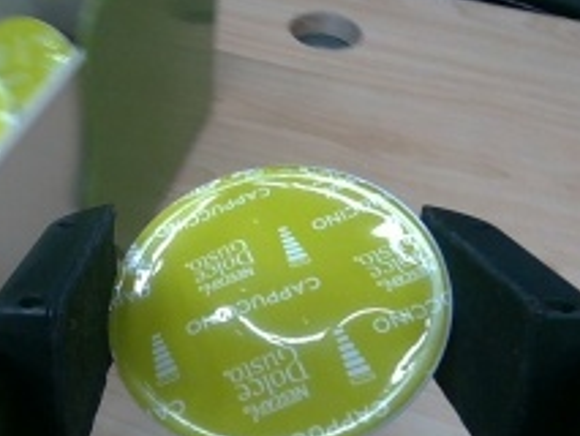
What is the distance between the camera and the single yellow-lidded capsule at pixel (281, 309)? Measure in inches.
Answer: 3.1 inches
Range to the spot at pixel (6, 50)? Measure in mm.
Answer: 179 millimetres
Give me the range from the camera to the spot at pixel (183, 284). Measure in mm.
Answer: 82 millimetres
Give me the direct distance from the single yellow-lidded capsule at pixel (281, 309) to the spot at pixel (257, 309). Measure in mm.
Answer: 3 millimetres
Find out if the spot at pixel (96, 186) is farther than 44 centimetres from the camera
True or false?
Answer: false
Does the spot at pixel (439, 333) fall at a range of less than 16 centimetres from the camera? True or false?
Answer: true
